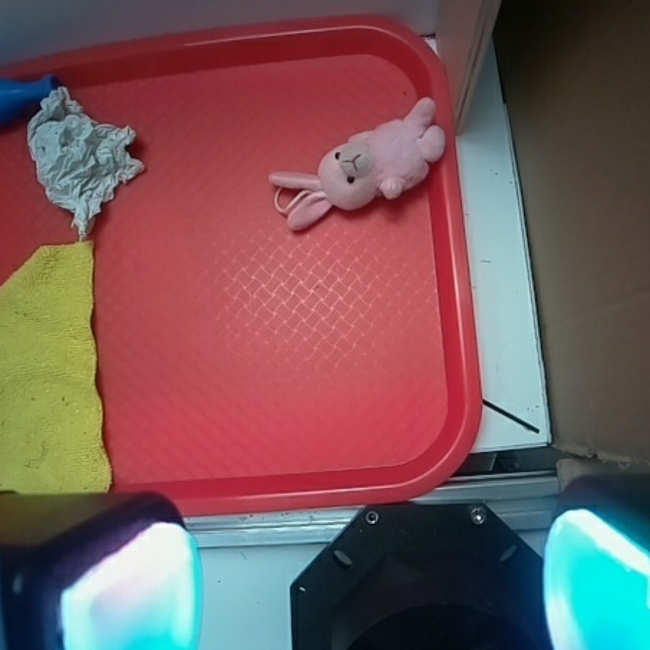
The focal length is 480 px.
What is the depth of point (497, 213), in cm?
30.0
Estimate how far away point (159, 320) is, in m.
0.295
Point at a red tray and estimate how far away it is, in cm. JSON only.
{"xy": [322, 388], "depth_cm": 28.9}
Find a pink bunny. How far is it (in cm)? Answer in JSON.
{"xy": [368, 167], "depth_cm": 26.8}
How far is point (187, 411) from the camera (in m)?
0.290
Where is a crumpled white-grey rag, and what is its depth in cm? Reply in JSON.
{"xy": [81, 155], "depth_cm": 27.9}
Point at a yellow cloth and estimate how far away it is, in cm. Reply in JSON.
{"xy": [27, 368], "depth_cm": 29.2}
